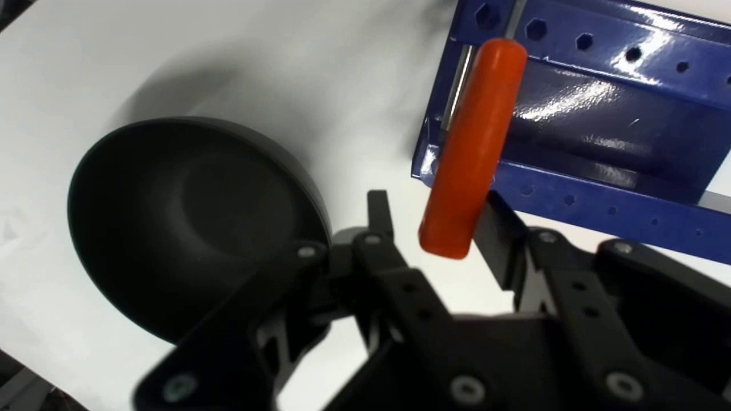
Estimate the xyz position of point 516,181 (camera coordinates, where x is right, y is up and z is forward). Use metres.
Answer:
(0.089, 0.016, 0.250)

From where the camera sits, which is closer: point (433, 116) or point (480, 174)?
point (480, 174)

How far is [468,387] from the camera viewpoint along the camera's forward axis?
0.219 ft

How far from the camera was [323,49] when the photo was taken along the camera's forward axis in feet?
1.033

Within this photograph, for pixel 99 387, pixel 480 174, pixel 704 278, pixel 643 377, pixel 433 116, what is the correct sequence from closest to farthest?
pixel 643 377
pixel 704 278
pixel 480 174
pixel 433 116
pixel 99 387

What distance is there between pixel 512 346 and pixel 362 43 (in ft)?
0.892

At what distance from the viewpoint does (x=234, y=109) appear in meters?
0.337

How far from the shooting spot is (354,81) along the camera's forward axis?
1.051ft

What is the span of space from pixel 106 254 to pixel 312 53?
218mm

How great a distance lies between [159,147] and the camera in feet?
1.038

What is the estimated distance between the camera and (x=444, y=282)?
375 mm

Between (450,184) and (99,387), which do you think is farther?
(99,387)

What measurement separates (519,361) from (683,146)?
260mm

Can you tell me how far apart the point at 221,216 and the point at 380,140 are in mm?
152

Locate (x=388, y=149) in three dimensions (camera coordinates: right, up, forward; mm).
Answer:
(17, 46, 336)

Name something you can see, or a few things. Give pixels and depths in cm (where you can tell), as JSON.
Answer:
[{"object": "blue metal holder", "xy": [605, 123]}, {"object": "orange handle", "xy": [473, 149], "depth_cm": 15.6}, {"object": "black bowl", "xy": [136, 189], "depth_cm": 33.1}]

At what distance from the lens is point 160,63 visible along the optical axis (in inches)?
12.93

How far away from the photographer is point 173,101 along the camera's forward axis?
33.9cm
